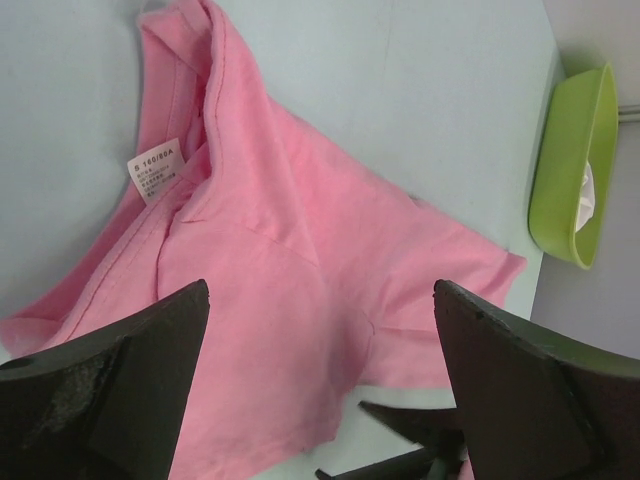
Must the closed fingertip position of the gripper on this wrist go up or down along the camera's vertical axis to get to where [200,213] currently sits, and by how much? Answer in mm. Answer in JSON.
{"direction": "up", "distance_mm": 34}

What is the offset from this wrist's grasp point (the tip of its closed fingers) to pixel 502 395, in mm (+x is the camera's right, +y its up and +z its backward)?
(45, -19, 57)

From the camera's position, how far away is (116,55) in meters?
0.187

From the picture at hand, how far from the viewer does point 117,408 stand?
84 mm

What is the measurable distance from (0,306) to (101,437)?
0.129m

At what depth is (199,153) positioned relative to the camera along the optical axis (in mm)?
206

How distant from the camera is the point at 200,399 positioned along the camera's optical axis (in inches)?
9.13

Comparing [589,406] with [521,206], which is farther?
[521,206]

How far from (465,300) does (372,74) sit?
26.8 centimetres

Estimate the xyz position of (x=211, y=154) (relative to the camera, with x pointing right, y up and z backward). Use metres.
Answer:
(-0.057, 0.045, -0.200)

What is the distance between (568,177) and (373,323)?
512mm

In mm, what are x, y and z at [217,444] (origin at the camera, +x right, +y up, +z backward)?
(-69, -132, -254)

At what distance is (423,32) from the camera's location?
382 mm

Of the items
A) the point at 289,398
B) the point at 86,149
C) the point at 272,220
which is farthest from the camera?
the point at 289,398

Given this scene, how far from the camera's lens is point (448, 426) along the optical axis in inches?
11.79

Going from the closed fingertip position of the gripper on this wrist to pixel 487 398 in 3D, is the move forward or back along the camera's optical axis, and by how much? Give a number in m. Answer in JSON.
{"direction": "back", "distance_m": 0.048}

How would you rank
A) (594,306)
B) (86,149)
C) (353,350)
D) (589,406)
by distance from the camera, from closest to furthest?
1. (589,406)
2. (86,149)
3. (353,350)
4. (594,306)

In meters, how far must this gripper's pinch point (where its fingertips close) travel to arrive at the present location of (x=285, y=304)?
0.123

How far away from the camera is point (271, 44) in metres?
0.252

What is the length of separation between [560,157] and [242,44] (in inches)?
25.89

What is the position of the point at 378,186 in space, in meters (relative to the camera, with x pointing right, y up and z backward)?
(0.047, 0.049, -0.336)

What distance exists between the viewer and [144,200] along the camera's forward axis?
7.94 inches

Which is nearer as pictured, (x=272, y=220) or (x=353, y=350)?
(x=272, y=220)

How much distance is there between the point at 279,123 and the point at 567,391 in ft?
0.708

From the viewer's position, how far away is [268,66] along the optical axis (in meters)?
0.252

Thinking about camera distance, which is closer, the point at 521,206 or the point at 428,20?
the point at 428,20

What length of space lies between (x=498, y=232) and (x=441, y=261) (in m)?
0.202
